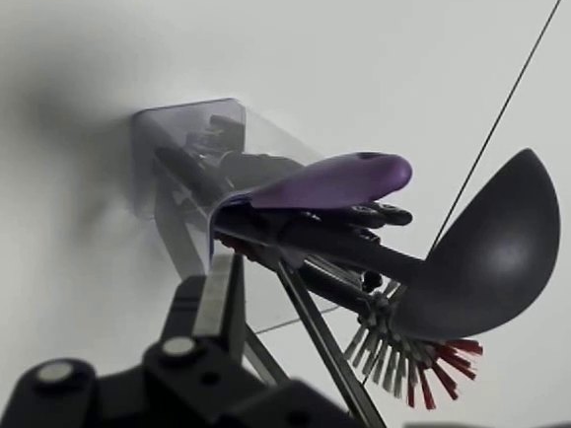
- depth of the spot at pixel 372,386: 818 millimetres
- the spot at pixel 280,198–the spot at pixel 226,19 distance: 227 millimetres
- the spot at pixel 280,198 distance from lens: 349 millimetres
